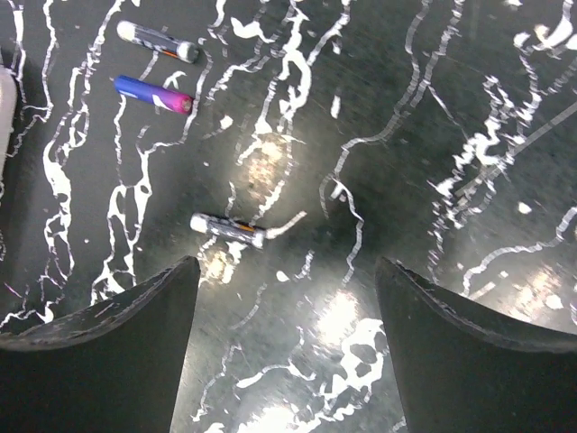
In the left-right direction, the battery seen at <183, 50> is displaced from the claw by 5 cm to the left.
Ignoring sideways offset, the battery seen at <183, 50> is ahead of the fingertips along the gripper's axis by 10 cm.
